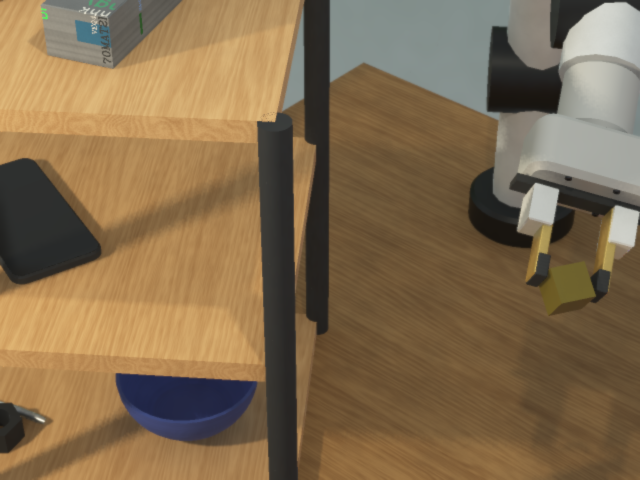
Input: From the camera, how far is pixel (389, 324) (m)? Tell me briefly.
Output: The camera's distance to pixel (389, 324) comes out to 1.268m.
Input: i need the depth for pixel (149, 440)
Report lengths in m. Tell me briefly.
Output: Looking through the camera, pixel (149, 440) is about 1.129m away.
Input: Depth reading at the phone at pixel (39, 226) (m)? Answer in a sentence.
Output: The phone at pixel (39, 226) lies at roughly 1.027m from the camera.
Input: Quick one: depth of pixel (376, 413) (m)? Tell me briefly.
Output: Pixel (376, 413) has a depth from the camera of 1.176m.
Input: Of the two, pixel (439, 324) and the block at pixel (567, 288), which one is farther back? Answer in a sentence.
Output: In this photo, of pixel (439, 324) and the block at pixel (567, 288), the more distant one is pixel (439, 324).
Input: Which sits closer to the camera, pixel (6, 40) or pixel (71, 405), in this frame? Answer in a sentence.
Output: Of pixel (6, 40) and pixel (71, 405), the shallower in depth is pixel (6, 40).
